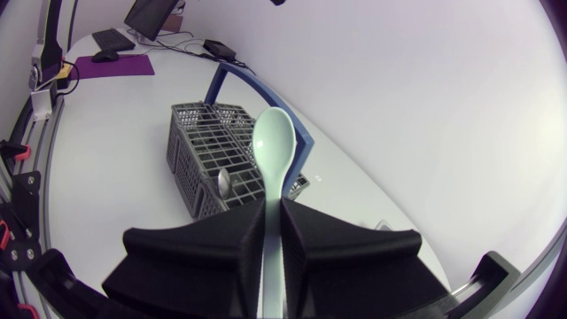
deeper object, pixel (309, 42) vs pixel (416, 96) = Pixel (309, 42)
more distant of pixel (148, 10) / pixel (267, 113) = Pixel (148, 10)
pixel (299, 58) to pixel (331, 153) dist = 46.3 centimeters
